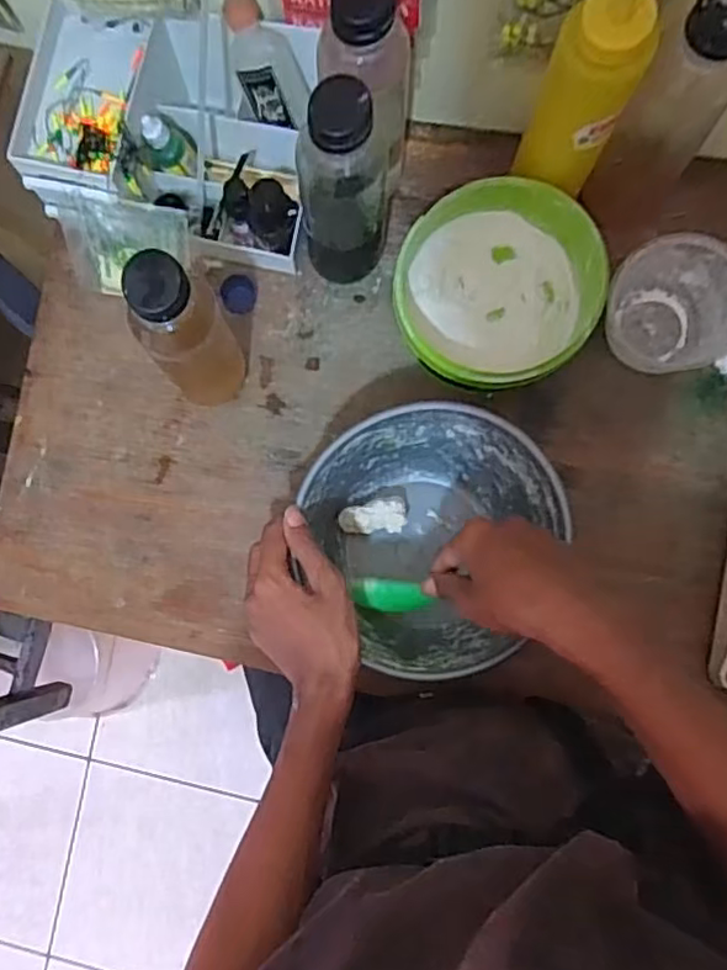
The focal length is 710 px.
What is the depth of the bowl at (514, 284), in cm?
57.0
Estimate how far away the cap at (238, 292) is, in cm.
62.4
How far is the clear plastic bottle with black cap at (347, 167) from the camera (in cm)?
52.5
